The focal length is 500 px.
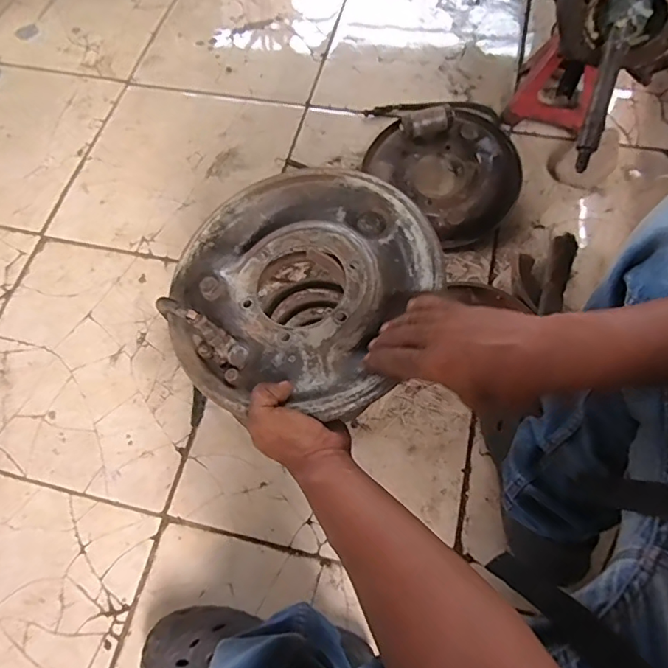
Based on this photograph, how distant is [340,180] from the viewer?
0.52 m

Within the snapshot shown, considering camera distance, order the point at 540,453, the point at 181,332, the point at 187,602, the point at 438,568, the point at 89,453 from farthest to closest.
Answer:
the point at 89,453, the point at 187,602, the point at 540,453, the point at 181,332, the point at 438,568

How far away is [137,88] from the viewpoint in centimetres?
105.9

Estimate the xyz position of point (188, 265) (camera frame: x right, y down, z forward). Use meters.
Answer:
(-0.154, -0.072, 0.524)

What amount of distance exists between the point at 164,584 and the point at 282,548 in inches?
6.62

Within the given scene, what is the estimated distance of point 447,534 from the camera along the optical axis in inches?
26.26

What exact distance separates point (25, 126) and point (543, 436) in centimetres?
111.3

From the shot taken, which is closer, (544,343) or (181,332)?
(544,343)

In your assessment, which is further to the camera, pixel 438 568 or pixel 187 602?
pixel 187 602

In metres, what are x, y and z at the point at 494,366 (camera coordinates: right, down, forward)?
(0.113, 0.023, 0.349)

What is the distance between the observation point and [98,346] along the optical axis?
822 mm

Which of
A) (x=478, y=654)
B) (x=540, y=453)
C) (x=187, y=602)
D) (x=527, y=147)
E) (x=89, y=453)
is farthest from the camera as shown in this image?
(x=527, y=147)

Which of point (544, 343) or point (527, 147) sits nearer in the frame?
point (544, 343)

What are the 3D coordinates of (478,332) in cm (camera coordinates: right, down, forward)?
(10.7, -0.1, 36.9)

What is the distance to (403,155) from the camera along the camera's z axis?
0.90m

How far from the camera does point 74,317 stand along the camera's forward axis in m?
0.84

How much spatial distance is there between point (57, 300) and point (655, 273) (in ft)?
2.85

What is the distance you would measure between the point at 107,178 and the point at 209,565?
72.5cm

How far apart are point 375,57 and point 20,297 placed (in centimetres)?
84.3

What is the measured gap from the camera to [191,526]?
70.7cm

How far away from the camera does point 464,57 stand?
39.99 inches

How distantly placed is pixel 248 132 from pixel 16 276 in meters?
0.51

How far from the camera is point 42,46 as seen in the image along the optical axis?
3.616 ft
